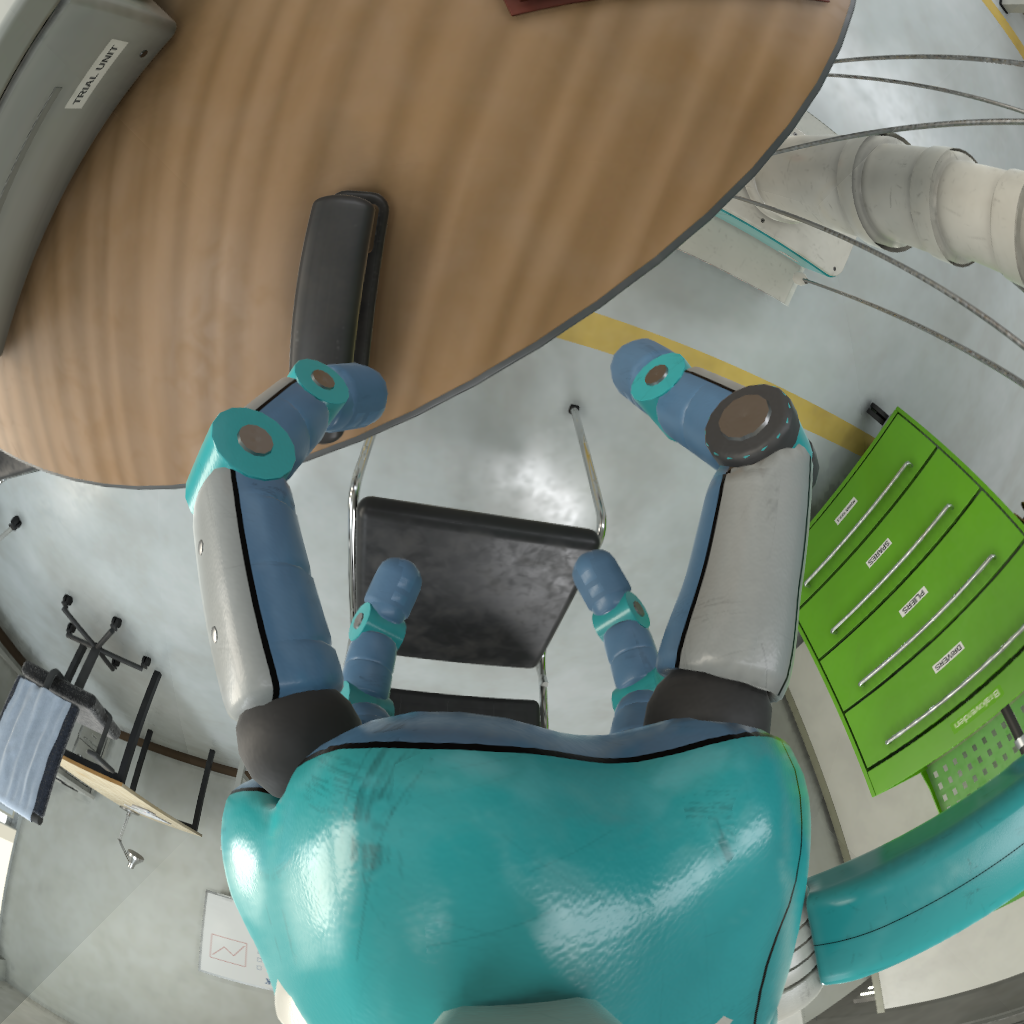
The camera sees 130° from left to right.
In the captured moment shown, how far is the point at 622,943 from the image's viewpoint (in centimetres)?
2.2

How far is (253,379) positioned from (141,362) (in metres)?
0.103

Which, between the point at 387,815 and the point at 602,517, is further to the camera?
the point at 602,517

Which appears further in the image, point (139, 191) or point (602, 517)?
point (602, 517)

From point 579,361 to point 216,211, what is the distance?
0.917 meters

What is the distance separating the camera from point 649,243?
233 mm

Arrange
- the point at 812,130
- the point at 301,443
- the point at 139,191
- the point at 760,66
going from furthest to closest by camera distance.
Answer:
the point at 812,130, the point at 139,191, the point at 760,66, the point at 301,443

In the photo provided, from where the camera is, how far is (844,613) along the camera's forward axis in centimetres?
103.8

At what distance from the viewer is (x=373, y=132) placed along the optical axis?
181 millimetres

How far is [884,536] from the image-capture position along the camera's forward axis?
965 millimetres

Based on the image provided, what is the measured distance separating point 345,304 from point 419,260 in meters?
0.063

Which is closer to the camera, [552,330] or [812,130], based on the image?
[552,330]

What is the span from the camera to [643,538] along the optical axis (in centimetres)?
141.2

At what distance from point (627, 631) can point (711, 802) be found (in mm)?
98

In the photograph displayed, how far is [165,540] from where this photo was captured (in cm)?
129.1

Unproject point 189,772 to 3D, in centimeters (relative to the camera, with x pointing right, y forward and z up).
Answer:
(-275.4, 270.2, -222.4)

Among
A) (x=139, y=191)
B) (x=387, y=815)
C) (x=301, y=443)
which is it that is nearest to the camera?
(x=387, y=815)

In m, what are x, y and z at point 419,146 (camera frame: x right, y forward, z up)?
(-0.051, 0.190, 0.203)

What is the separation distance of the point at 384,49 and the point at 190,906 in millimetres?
4387

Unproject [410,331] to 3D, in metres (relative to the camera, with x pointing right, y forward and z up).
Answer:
(-0.064, 0.263, 0.113)

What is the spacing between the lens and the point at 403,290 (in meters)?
0.245

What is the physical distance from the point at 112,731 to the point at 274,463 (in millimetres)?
2611

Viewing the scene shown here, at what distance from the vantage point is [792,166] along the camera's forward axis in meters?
0.432
